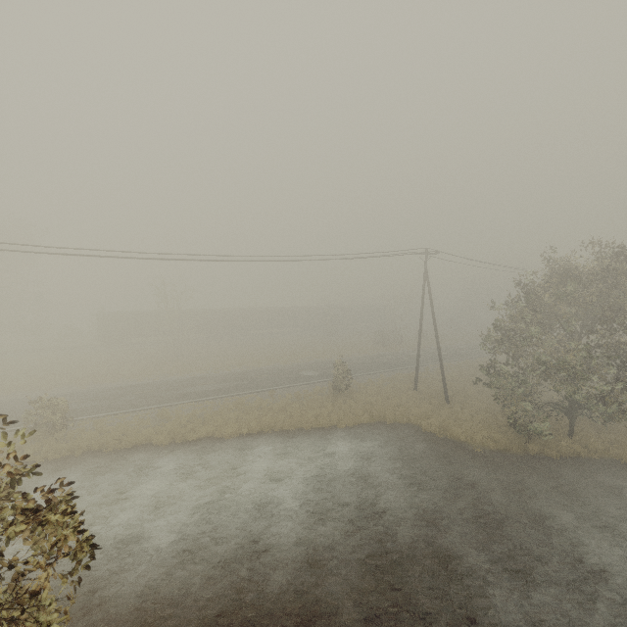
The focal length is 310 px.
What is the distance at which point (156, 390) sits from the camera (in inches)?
1052

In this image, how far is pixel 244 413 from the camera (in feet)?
72.9

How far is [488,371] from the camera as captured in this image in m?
20.6

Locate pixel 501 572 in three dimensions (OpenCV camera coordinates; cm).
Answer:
(616, 851, 1030)

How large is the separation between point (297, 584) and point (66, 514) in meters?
7.99

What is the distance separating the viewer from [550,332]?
706 inches

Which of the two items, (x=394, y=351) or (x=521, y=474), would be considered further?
(x=394, y=351)

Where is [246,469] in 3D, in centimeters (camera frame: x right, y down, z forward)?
(-349, 812, 1628)

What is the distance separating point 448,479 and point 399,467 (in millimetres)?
2343

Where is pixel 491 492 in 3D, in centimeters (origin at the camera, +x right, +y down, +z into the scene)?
(813, 817, 1433)

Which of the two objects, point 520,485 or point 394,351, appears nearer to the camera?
point 520,485

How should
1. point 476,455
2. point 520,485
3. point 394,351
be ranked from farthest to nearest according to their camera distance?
1. point 394,351
2. point 476,455
3. point 520,485

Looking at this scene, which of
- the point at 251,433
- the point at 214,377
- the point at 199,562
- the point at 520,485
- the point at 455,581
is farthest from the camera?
the point at 214,377

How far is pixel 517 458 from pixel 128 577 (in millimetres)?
18459

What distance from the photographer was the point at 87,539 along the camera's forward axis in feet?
18.3

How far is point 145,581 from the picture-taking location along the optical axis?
32.7 ft

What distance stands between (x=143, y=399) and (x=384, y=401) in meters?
19.0

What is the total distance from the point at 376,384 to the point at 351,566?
19.7 metres

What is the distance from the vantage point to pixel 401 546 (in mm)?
11328

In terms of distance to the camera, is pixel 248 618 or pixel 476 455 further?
pixel 476 455
